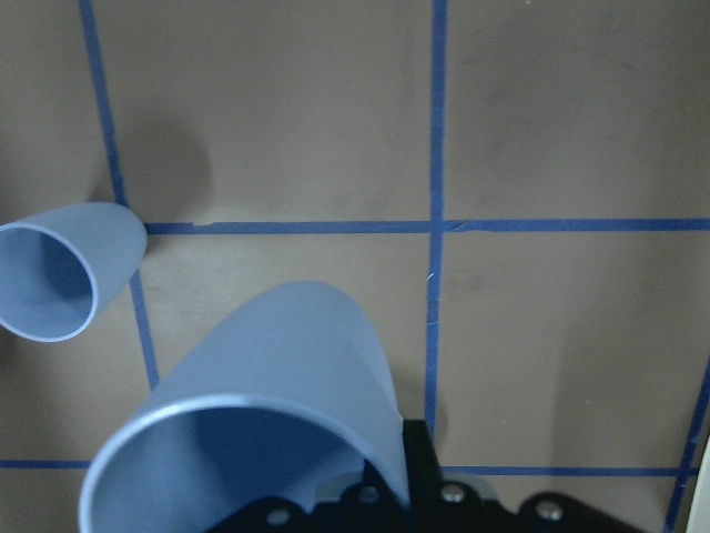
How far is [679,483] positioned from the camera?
480 mm

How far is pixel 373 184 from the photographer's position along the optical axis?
391 millimetres

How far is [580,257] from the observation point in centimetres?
40.4

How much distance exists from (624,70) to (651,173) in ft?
0.258

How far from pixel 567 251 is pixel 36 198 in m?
0.420

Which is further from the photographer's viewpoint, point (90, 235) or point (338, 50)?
point (338, 50)

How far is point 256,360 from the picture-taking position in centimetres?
12.8

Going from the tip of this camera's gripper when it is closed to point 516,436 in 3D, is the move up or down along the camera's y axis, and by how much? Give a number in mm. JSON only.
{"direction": "down", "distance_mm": 97}

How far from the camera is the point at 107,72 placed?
1.213 ft

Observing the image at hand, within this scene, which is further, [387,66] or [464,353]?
[464,353]

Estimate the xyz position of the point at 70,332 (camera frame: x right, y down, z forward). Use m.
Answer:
(-0.183, 0.042, 0.329)

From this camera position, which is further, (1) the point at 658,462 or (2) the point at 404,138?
(1) the point at 658,462

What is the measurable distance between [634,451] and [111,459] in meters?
0.480

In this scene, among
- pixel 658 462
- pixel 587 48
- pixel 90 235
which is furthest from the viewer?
pixel 658 462

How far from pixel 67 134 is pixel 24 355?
0.208 metres

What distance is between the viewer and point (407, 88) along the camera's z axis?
365 millimetres

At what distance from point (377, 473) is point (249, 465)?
0.075 metres

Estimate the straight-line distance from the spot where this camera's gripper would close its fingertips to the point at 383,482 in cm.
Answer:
4.2

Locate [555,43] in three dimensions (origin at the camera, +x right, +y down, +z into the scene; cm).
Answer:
(13.5, -15.2, 35.1)

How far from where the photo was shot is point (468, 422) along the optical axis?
464mm

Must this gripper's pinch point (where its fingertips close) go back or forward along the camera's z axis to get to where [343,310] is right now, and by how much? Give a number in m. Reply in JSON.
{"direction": "forward", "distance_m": 0.026}

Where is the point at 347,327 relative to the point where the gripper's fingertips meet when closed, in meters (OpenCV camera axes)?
(-0.015, -0.037, 0.012)

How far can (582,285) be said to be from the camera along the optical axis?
413mm

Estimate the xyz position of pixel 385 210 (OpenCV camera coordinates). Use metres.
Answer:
(0.022, -0.043, 0.397)

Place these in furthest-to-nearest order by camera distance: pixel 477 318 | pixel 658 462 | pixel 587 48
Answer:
pixel 658 462 > pixel 477 318 > pixel 587 48

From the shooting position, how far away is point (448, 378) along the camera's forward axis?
44.9 centimetres

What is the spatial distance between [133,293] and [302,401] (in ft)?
1.191
